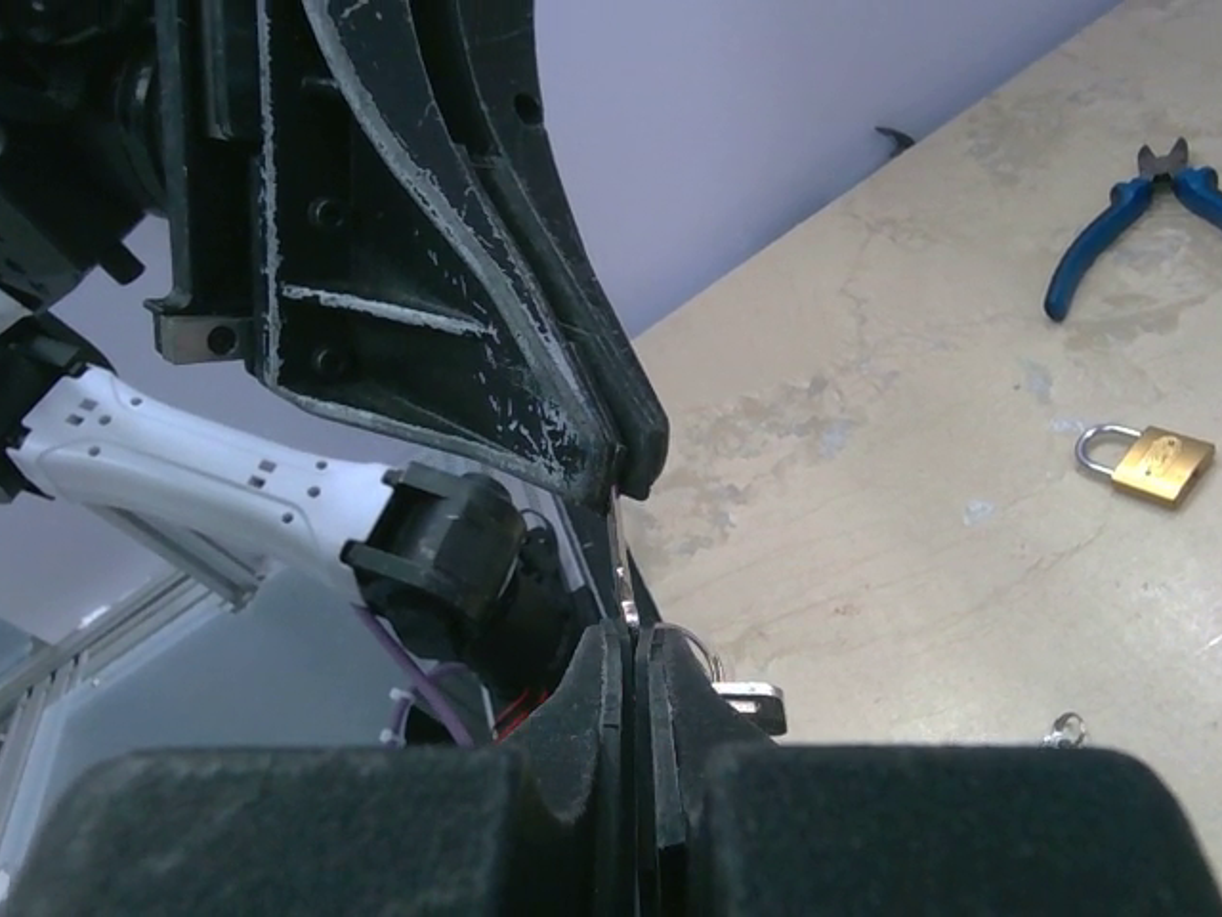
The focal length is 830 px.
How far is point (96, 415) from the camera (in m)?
0.431
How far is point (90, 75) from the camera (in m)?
0.212
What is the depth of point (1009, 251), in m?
0.552
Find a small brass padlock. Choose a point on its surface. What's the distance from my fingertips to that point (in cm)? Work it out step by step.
Where the fingertips would meet: at (640, 617), depth ~ 14.8 cm
Small brass padlock: at (1161, 467), depth ~ 39.3 cm
Ahead = object depth - fingertip depth = 39.3 - 14.8 = 24.5 cm
Right of the fingertips ~ 24.6 cm
Down from the fingertips ~ -2.7 cm
Distance = sqrt(ahead**2 + right**2 + down**2) = sqrt(24.5**2 + 24.6**2 + (-2.7)**2) = 34.8 cm
